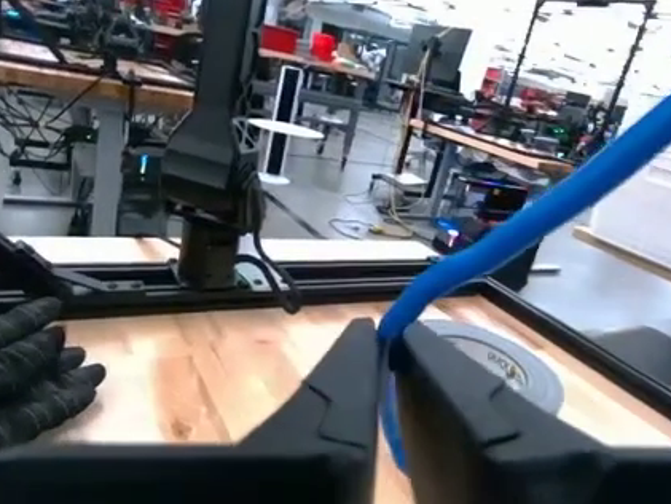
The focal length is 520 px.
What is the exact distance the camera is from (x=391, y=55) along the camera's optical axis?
15.751ft

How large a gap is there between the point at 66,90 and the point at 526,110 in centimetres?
312.7

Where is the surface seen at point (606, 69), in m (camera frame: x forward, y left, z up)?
(3.655, -1.924, 1.295)

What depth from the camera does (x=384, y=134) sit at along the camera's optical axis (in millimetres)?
5598

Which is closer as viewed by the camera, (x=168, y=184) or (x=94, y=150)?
(x=168, y=184)

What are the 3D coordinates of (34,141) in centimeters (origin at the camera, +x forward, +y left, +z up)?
(259.7, 152.8, 56.2)

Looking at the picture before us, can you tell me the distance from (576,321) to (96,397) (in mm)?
2798

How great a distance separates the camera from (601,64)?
3.69 metres

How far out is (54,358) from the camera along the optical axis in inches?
13.47

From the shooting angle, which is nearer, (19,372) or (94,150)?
(19,372)

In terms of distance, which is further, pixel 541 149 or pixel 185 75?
pixel 541 149

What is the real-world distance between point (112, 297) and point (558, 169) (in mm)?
2950

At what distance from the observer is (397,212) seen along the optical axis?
12.910 feet

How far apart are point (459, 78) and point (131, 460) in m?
4.23

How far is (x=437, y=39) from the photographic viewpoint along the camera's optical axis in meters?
3.92

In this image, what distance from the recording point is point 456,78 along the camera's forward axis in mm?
3947

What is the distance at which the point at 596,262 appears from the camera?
12.612ft

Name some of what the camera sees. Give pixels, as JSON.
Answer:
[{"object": "cord", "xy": [386, 338]}]
